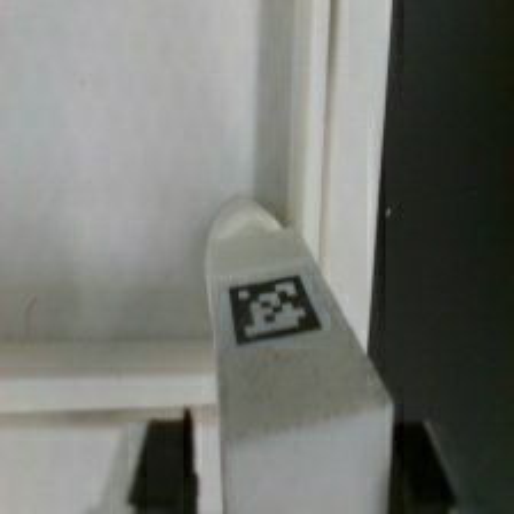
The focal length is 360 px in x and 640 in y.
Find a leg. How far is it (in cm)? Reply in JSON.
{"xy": [287, 379], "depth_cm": 7.2}
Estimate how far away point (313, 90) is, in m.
0.133
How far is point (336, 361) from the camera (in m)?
0.075
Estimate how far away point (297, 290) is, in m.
0.094
